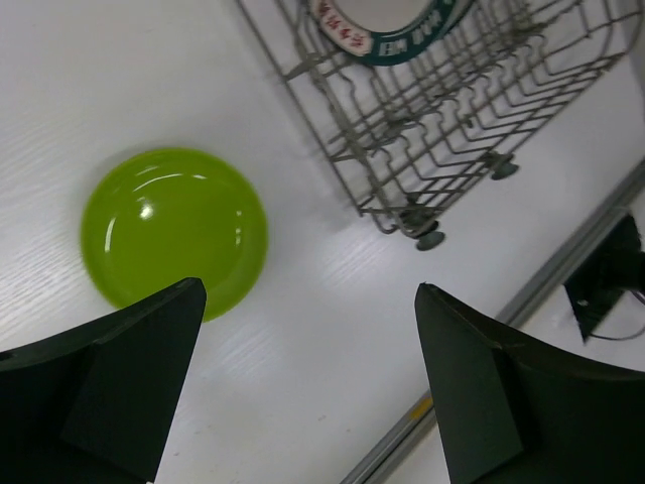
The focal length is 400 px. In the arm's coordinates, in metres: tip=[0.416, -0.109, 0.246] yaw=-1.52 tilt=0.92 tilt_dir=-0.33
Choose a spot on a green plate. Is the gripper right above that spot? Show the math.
Green plate: pixel (173, 216)
Where the gripper would land: (206, 252)
Gap right in the image ≈ -0.027 m
Gap up in the image ≈ 0.030 m
Image right, in the arm's axes = (cos(yaw), sin(yaw)) = (cos(-1.52), sin(-1.52)) = (0.051, -0.999)
Image up, in the arm's axes = (-sin(yaw), cos(yaw)) = (0.999, 0.051)
Move = gap right × image right + gap up × image up = -0.027 × (0.051, -0.999) + 0.030 × (0.999, 0.051) = (0.029, 0.029) m
New position = tip + move = (0.416, -0.109) + (0.029, 0.029) = (0.445, -0.080) m
Length of the move = √(0.029² + 0.029²) = 0.041 m
Lined up (within 0.02 m)? 0.041 ≥ 0.02, so no
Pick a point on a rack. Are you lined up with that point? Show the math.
Rack: pixel (410, 133)
Where the gripper would land: (206, 252)
Gap right in the image ≈ 0.223 m
Gap up in the image ≈ 0.128 m
Image right, in the arm's axes = (cos(yaw), sin(yaw)) = (cos(-1.52), sin(-1.52)) = (0.051, -0.999)
Image up, in the arm's axes = (-sin(yaw), cos(yaw)) = (0.999, 0.051)
Move = gap right × image right + gap up × image up = 0.223 × (0.051, -0.999) + 0.128 × (0.999, 0.051) = (0.139, -0.216) m
New position = tip + move = (0.416, -0.109) + (0.139, -0.216) = (0.555, -0.325) m
Length of the move = √(0.139² + (-0.216)²) = 0.257 m
Lined up (within 0.02 m)? 0.257 ≥ 0.02, so no
